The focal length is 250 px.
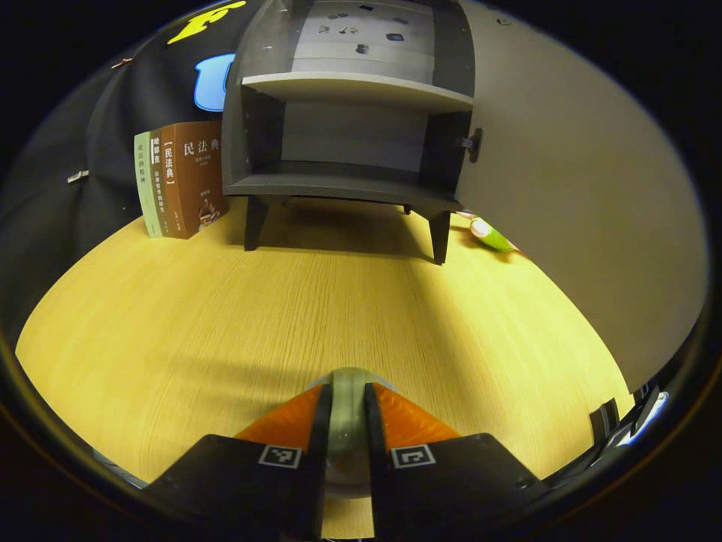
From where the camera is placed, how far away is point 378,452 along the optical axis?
0.060m

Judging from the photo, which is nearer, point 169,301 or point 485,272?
point 169,301

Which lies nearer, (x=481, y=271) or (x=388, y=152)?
(x=481, y=271)

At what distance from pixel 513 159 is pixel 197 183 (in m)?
0.517

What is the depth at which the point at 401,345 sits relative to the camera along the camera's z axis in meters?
0.248

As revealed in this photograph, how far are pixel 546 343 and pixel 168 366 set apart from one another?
0.486m

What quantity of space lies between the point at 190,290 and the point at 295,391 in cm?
21.6

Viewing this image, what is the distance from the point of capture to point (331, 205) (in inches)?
23.26

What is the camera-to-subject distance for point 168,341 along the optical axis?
0.639ft

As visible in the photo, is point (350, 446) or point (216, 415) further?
point (216, 415)

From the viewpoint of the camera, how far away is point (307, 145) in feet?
1.633

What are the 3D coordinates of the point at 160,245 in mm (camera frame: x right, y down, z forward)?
(-390, -59, 348)

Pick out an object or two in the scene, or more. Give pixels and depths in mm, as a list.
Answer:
- table (205, 316): 239 mm

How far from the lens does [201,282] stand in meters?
0.286

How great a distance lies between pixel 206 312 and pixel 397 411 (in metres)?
0.256

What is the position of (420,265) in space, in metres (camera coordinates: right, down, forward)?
(0.101, -0.011, 0.396)

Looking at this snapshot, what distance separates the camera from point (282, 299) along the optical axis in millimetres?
284

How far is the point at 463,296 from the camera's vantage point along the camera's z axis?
33.9 cm
